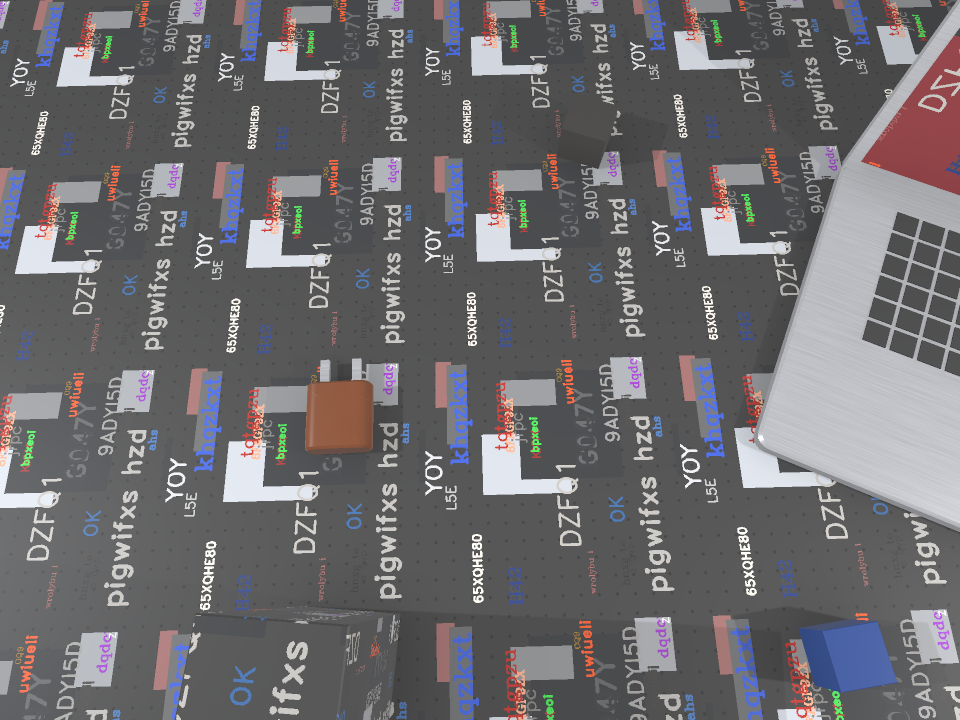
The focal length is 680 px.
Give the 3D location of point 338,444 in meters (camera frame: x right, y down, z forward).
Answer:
(-0.093, 0.055, 0.443)

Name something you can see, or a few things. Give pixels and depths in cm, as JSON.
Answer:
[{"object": "plug", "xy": [339, 413], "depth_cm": 44.9}]

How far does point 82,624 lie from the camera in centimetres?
42.7

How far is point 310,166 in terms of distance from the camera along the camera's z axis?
0.537m

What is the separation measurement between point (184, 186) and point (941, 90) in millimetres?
547

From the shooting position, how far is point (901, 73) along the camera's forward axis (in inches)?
22.14

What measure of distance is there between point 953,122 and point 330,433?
18.58 inches

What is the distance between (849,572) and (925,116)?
1.030 ft

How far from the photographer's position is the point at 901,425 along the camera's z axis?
452mm

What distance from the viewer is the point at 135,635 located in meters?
0.424

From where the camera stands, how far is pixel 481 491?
0.452 meters

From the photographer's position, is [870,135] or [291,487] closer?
[291,487]

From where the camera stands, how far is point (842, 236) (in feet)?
1.638

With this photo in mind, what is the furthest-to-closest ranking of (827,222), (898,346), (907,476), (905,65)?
(905,65) > (827,222) > (898,346) > (907,476)

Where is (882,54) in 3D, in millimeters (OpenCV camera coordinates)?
(339, -257, 569)

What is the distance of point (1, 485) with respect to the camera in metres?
0.456

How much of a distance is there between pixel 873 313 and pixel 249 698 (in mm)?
457

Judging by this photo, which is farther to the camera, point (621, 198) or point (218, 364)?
point (621, 198)
